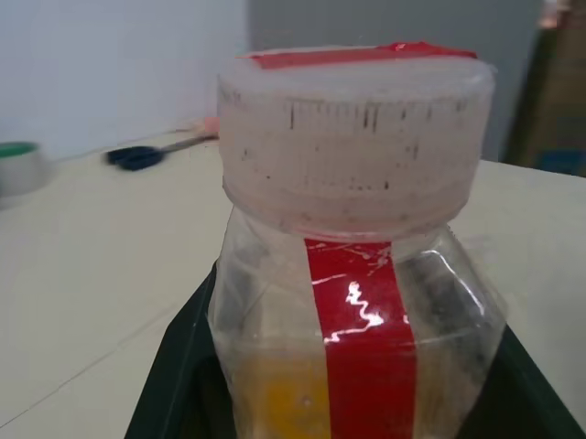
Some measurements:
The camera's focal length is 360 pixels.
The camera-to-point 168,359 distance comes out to six centimetres.
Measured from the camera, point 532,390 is six centimetres away.
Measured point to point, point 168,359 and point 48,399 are twenty-three centimetres apart.
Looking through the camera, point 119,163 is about sixty centimetres away.
